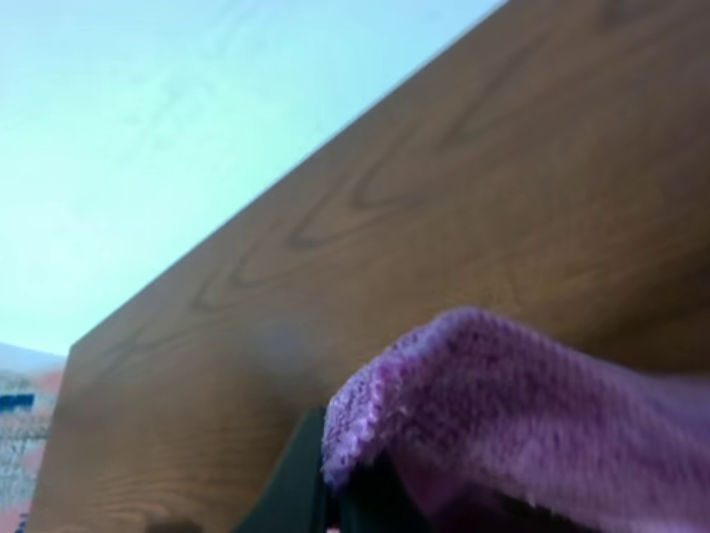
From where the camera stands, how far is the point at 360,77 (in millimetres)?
485

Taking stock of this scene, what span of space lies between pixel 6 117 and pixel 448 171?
20.55 inches

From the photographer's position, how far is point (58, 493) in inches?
29.44

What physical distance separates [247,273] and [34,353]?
903 mm

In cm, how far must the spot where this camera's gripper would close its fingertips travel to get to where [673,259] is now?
23.6

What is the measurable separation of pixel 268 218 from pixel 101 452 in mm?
443

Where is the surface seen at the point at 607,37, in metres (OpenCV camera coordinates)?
(0.169, -0.154, 0.329)

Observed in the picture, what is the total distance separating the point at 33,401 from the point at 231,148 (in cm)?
94.4

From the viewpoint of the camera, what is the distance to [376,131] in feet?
1.563

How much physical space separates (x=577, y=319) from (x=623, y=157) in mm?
101

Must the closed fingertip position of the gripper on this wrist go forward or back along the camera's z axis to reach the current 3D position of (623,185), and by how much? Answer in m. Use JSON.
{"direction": "forward", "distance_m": 0.192}

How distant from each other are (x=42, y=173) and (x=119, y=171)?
11.3 centimetres

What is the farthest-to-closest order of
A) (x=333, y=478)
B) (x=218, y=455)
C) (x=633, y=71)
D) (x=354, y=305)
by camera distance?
(x=218, y=455)
(x=354, y=305)
(x=633, y=71)
(x=333, y=478)

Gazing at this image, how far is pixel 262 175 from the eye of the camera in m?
0.605

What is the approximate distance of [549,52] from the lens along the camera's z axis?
14.16 inches

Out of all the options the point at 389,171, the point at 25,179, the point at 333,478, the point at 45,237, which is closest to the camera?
the point at 333,478

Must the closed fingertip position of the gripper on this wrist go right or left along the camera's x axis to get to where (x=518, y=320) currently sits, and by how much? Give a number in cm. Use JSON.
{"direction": "right", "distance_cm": 10.7}

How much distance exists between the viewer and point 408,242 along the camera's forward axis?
393mm

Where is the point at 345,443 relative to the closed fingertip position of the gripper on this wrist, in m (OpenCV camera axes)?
(0.004, -0.007, -0.021)

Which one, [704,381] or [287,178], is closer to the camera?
[704,381]

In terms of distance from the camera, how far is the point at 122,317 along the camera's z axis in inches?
32.07

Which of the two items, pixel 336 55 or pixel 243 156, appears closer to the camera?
pixel 336 55

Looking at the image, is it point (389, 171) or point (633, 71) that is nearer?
point (633, 71)

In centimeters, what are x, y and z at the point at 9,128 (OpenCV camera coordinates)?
(-42.1, -16.9, 55.8)

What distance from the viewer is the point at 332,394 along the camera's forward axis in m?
0.394

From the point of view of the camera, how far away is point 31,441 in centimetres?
107.2

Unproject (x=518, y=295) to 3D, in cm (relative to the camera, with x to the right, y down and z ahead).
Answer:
(10.3, 1.8, 31.0)
